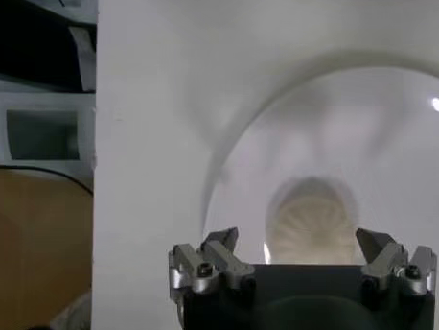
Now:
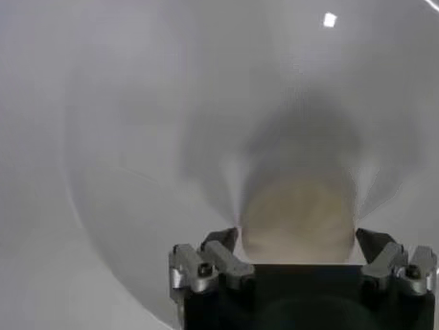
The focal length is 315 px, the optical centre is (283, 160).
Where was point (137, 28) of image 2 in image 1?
[255, 166]
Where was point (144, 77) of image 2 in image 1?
[257, 200]
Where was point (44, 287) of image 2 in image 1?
out of view
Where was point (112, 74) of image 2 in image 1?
[235, 200]
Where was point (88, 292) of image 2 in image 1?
out of view
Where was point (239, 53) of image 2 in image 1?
[328, 177]
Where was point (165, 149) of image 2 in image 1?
[273, 254]
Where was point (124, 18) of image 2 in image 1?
[246, 160]
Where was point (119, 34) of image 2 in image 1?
[241, 171]
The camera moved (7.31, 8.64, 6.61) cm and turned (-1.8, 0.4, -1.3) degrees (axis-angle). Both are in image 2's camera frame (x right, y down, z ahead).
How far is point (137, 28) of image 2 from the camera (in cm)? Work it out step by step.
Match in image 1: (255, 166)
Lens distortion: small
Without the rotation = (255, 166) rotated by (1.8, -0.4, 1.3) degrees = (253, 155)
Shift in y = 155 - 28 = 127 px
Pixels from centre = 155 - 160 = -5 px
Depth = (focal length * move down - pixels from centre * move ahead) / shift = (315 * 8.64 - (-5) * 6.61) / 127 = (2721.6 - (-33.05)) / 127 = 2754.65 / 127 = 21.7 cm
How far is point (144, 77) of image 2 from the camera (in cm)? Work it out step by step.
Match in image 1: (257, 200)
Lens distortion: small
Without the rotation = (257, 200) rotated by (1.8, -0.4, 1.3) degrees = (254, 189)
Shift in y = 189 - 77 = 112 px
Pixels from centre = 189 - 160 = 29 px
Depth = (focal length * move down - pixels from centre * move ahead) / shift = (315 * 8.64 - 29 * 6.61) / 112 = (2721.6 - 191.69) / 112 = 2529.91 / 112 = 22.6 cm
